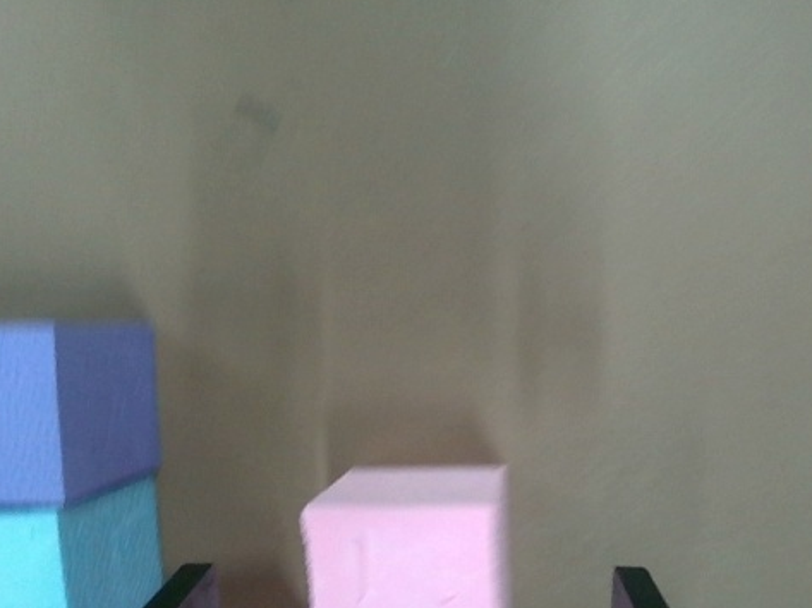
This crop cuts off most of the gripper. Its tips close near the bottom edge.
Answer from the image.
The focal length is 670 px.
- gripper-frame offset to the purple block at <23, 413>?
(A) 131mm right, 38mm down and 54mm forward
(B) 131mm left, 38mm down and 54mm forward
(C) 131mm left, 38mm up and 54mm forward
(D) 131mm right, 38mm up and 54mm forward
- (C)
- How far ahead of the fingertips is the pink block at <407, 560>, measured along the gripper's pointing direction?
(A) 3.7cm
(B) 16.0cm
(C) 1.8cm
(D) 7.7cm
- (A)
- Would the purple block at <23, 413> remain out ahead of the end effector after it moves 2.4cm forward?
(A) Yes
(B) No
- (A)
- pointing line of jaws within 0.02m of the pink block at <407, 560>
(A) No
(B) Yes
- (B)
